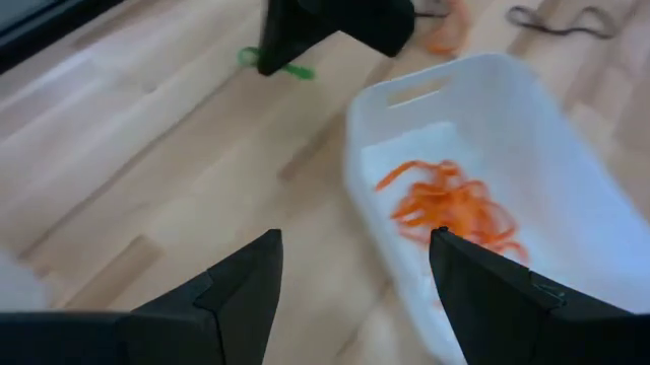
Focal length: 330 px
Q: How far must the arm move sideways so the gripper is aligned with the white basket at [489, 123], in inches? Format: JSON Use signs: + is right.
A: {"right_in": 4.8}
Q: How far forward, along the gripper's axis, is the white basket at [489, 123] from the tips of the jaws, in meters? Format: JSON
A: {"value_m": 0.175}
